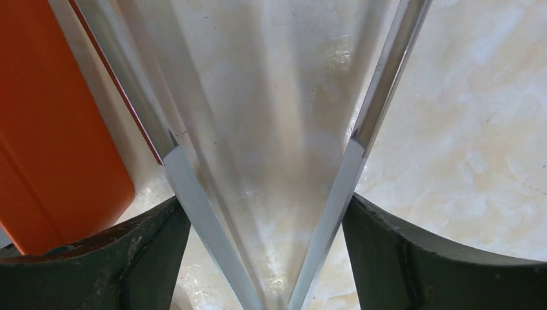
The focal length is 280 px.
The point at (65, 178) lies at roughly 11 centimeters from the camera.
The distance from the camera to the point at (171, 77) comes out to 13 centimeters.
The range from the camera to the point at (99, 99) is 13 centimeters.
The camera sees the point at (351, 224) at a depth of 13 centimeters.
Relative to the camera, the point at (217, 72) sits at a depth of 13 centimeters.
